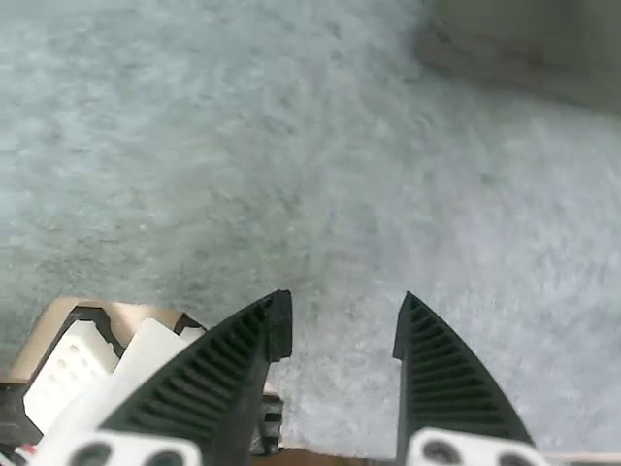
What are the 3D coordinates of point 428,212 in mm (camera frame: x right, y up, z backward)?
(54, 11, -219)

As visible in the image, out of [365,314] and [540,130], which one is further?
[365,314]

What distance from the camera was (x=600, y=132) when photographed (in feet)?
0.69

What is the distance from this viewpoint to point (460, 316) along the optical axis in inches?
9.51

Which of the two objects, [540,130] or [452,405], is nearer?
[452,405]

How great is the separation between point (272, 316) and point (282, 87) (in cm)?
11.4

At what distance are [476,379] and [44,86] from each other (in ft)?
0.66

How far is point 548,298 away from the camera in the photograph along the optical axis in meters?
0.24

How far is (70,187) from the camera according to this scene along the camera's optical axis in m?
0.20

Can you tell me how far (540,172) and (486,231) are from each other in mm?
38

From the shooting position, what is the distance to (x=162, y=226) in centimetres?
20.9

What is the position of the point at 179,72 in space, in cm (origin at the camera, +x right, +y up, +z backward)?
(-6.1, 6.9, -18.9)

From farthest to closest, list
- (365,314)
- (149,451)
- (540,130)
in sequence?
(365,314) → (540,130) → (149,451)

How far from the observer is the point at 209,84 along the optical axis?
191mm

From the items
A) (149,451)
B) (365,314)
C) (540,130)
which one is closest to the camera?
(149,451)

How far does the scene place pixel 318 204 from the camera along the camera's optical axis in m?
0.21

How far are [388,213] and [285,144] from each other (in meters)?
0.06

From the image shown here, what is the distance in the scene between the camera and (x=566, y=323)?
0.815ft

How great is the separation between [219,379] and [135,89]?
146 millimetres

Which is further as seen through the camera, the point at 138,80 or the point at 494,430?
the point at 138,80

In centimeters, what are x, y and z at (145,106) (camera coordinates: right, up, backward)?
(-7.7, 5.6, -19.2)

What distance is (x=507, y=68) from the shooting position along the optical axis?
18.4cm

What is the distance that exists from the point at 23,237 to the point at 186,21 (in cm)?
12.8
